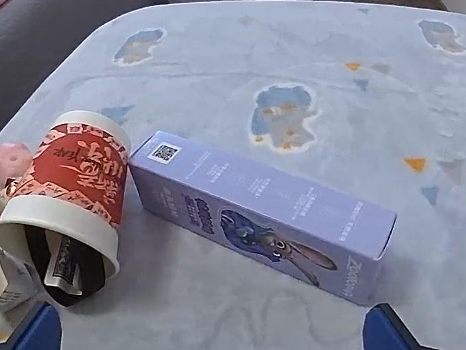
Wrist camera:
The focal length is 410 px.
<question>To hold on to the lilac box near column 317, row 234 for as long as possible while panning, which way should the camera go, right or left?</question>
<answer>right</answer>
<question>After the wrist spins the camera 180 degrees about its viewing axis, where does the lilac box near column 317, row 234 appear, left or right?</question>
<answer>left</answer>
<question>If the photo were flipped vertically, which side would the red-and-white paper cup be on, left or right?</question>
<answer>left</answer>
